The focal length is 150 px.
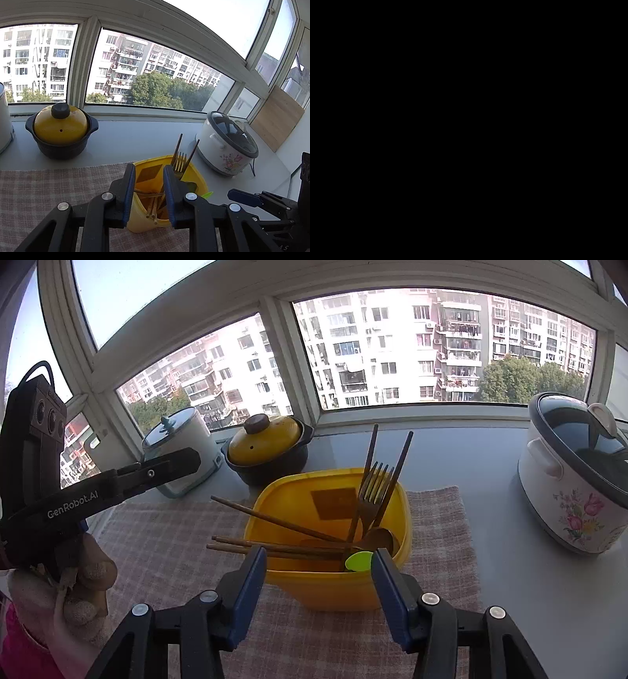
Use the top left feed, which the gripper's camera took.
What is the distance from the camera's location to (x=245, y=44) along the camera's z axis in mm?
667

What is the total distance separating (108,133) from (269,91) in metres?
1.554

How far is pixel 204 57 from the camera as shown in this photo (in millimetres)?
545

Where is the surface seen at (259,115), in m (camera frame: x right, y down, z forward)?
(1.114, -0.122, 1.265)

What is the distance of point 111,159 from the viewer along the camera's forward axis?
39.0 centimetres

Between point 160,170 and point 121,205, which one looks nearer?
point 121,205

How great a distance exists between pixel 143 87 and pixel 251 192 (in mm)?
663

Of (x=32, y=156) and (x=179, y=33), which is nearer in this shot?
(x=32, y=156)

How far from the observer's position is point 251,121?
1.335m

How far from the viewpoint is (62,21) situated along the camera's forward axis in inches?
10.28

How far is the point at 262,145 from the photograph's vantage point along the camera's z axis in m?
1.068

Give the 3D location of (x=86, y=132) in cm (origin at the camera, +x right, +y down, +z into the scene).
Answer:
(-16.8, 1.6, 33.4)

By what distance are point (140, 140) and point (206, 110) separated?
0.580m

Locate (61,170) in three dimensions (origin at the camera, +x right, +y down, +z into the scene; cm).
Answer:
(-22.8, 10.8, 29.0)

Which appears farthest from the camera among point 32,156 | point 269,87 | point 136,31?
point 269,87

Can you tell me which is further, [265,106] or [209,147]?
[265,106]

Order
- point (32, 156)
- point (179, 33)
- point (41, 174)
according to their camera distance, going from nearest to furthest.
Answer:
1. point (41, 174)
2. point (32, 156)
3. point (179, 33)

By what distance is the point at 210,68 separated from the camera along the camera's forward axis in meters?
0.674

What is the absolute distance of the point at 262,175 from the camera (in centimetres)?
66.4

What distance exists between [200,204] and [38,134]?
0.344 metres

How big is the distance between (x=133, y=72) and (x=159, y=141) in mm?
275

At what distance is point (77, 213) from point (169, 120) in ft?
2.158

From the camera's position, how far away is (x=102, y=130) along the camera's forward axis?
0.467m
